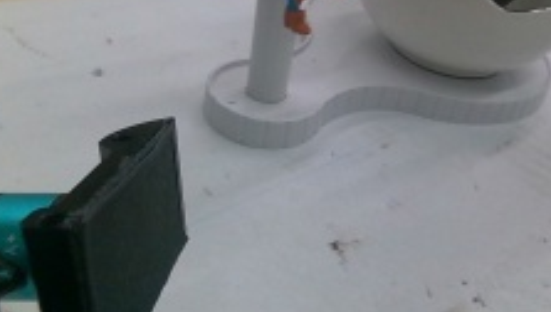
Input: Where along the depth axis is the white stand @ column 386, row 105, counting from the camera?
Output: Approx. 291 millimeters
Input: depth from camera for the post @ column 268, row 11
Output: Approx. 235 millimeters
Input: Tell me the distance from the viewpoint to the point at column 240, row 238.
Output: Approx. 208 millimeters
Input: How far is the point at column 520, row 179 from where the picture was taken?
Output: Approx. 261 millimeters
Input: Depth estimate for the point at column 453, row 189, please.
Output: Approx. 248 millimeters
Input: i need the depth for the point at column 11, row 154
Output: Approx. 227 millimeters
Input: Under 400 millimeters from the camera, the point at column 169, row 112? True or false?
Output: True
